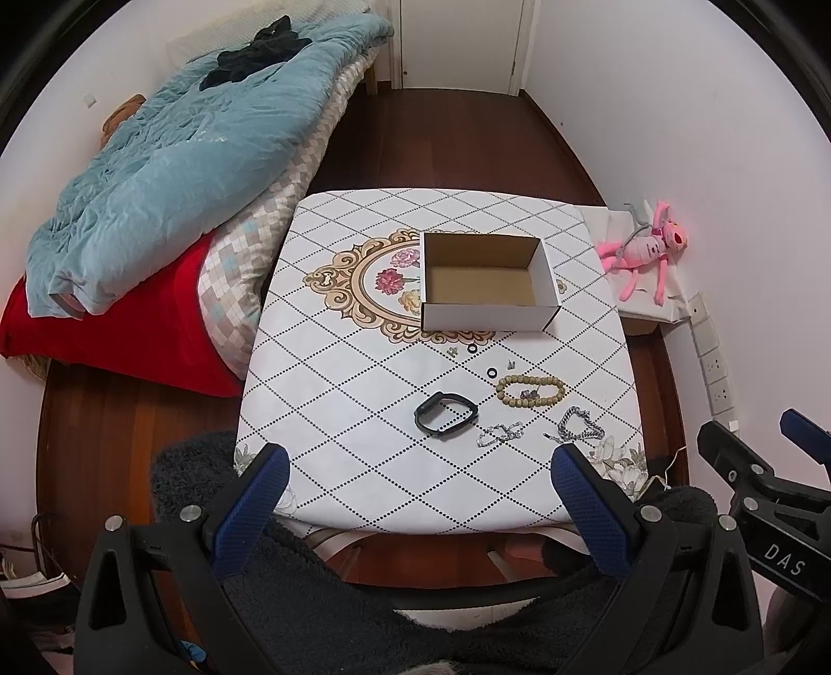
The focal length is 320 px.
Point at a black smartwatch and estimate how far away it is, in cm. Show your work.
Pixel: (437, 397)
Edges: (416, 426), (469, 400)
Size in the image = √((469 - 416)² + (426 - 400)²) = 59 px
Real size ≈ 7.3 cm
Depth = focal length × real size / size in the image = 320 × 7.3 / 59 = 39.6 cm
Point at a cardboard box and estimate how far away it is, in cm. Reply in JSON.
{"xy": [480, 282], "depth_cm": 47.1}
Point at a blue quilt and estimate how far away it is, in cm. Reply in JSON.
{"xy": [195, 156], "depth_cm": 39.0}
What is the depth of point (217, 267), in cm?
44.8
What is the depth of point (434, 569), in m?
0.67
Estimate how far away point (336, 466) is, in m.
0.37
